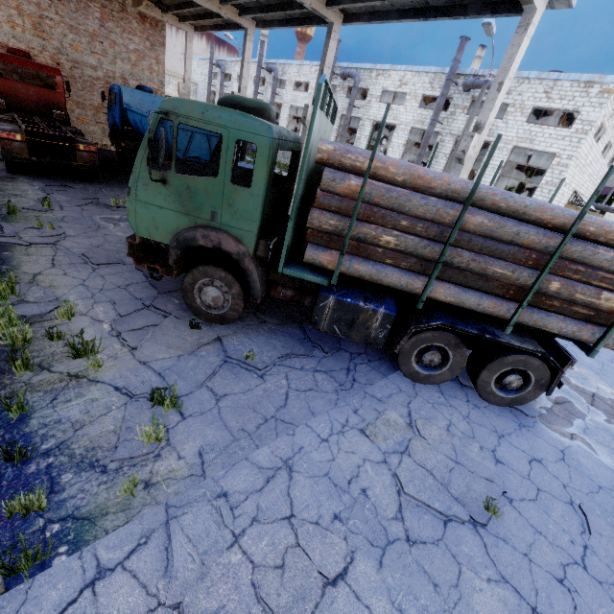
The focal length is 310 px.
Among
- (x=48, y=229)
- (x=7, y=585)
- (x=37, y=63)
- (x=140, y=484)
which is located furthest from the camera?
(x=37, y=63)

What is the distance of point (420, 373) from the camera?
19.7ft

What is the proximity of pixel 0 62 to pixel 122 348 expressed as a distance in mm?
20807

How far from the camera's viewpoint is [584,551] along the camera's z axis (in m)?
3.88

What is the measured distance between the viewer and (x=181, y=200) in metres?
5.04

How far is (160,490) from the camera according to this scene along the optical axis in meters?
3.31

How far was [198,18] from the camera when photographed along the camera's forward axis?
1689 centimetres

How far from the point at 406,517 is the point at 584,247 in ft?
14.6

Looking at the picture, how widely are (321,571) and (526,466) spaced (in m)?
3.84

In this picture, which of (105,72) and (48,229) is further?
(105,72)

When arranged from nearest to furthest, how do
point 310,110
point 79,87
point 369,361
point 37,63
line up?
1. point 369,361
2. point 310,110
3. point 37,63
4. point 79,87

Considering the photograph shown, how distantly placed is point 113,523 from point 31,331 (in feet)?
10.5

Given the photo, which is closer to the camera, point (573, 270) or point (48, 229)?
point (573, 270)

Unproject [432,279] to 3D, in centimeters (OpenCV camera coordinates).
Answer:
(195, -43, 479)

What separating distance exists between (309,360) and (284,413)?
1.44 meters

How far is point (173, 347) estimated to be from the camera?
5281mm

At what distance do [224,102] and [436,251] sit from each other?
4434 mm

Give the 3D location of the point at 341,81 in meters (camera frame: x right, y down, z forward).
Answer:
(3.62, -23.99, 32.59)

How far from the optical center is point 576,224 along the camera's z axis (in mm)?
4180

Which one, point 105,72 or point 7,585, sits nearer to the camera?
point 7,585

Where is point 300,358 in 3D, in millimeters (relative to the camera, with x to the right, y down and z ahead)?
(-120, 985, 5895)

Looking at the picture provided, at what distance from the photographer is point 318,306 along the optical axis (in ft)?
17.7

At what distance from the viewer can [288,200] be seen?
23.1ft
